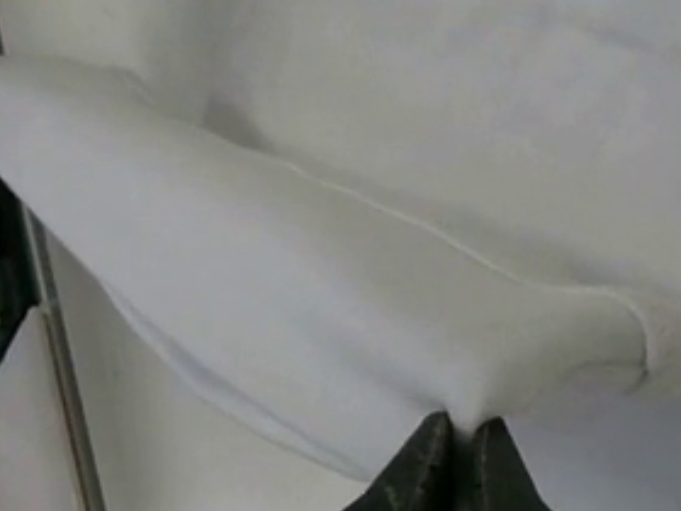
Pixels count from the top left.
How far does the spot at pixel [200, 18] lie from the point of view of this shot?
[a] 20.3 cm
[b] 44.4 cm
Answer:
b
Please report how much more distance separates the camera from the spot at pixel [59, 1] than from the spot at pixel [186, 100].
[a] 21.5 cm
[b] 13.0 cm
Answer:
b
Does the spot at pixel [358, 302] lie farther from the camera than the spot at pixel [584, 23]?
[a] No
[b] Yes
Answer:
a
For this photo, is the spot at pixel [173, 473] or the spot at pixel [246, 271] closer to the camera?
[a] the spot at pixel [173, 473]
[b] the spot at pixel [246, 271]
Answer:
b
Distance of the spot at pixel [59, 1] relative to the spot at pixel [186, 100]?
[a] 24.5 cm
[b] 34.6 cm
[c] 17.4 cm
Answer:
c
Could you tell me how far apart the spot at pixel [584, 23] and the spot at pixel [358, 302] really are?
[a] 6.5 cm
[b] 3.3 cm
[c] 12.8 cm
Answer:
c
